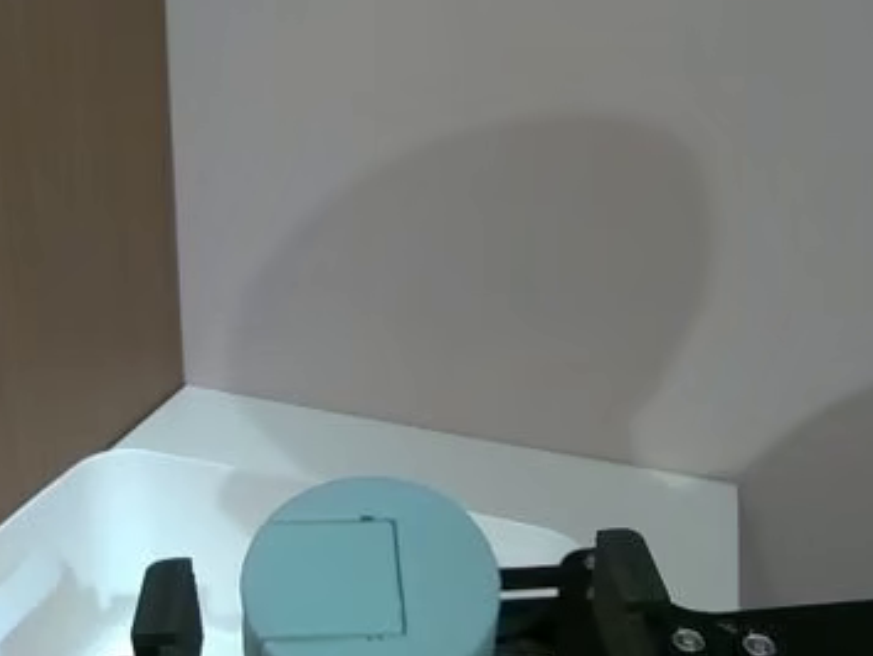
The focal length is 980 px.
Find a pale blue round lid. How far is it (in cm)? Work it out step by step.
Position in the image: (371, 578)
Edge pixels: (242, 615), (496, 615)
Size in pixels = 496 - 242 = 254 px
Actual size ≈ 4.5 cm
Depth = focal length × actual size / size in pixels = 980 × 4.5 / 254 = 17.4 cm
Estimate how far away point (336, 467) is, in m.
0.786
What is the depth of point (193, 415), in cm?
85.5
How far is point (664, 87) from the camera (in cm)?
67.7
